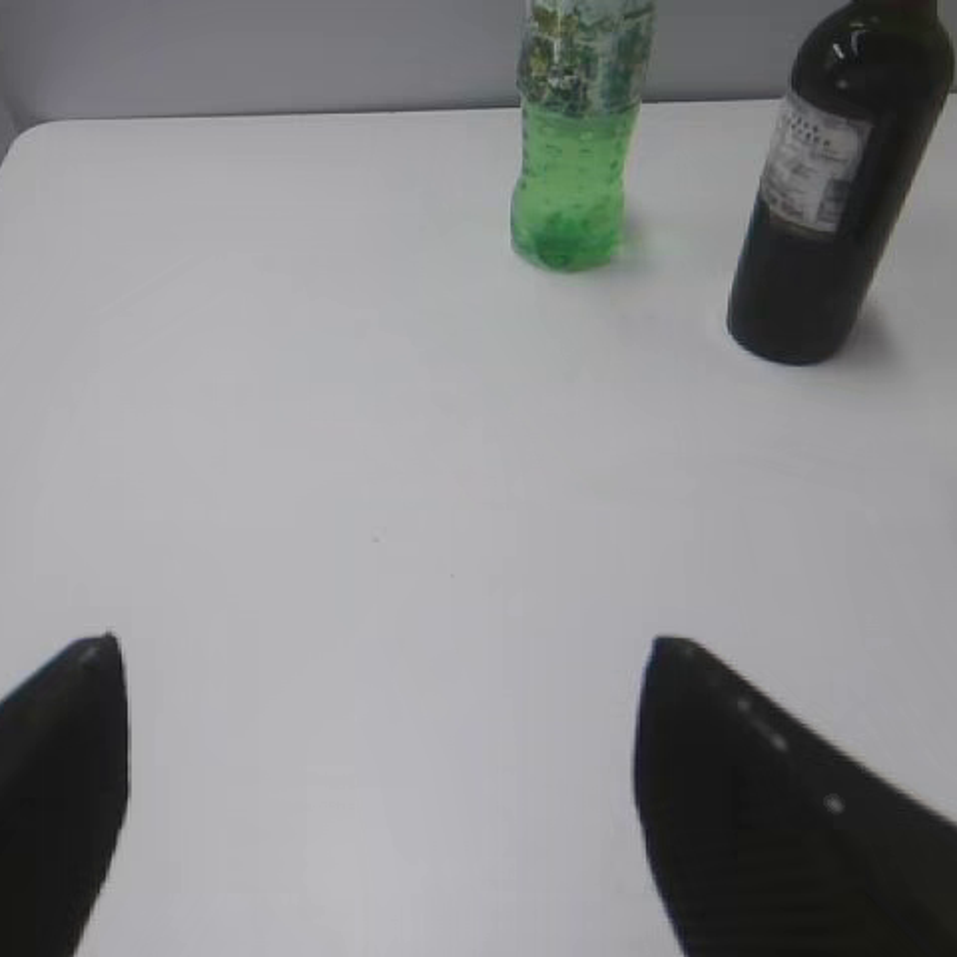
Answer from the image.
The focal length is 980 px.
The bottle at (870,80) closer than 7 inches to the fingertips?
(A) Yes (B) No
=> B
